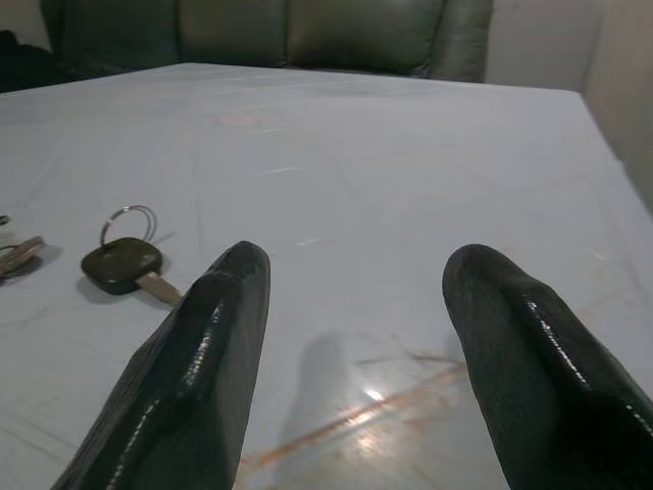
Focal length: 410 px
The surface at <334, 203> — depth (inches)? 10.2
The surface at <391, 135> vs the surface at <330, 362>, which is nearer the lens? surface at <330, 362>
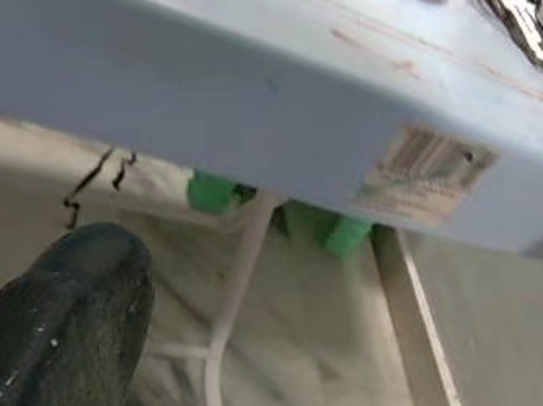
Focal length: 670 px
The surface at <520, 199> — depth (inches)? 8.0
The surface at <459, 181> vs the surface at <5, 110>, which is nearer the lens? surface at <5, 110>
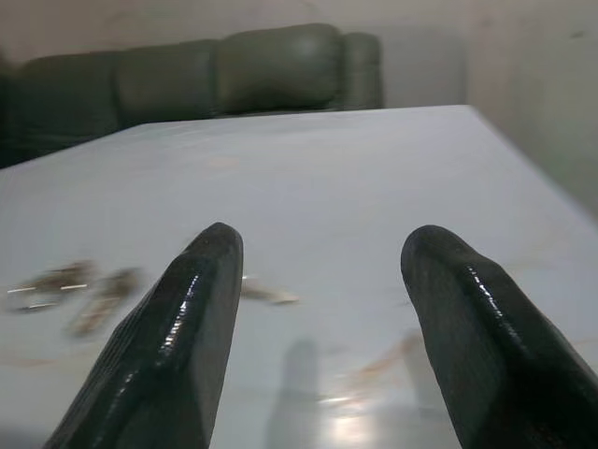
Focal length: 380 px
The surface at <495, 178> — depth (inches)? 14.6
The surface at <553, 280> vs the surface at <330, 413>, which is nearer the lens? surface at <330, 413>
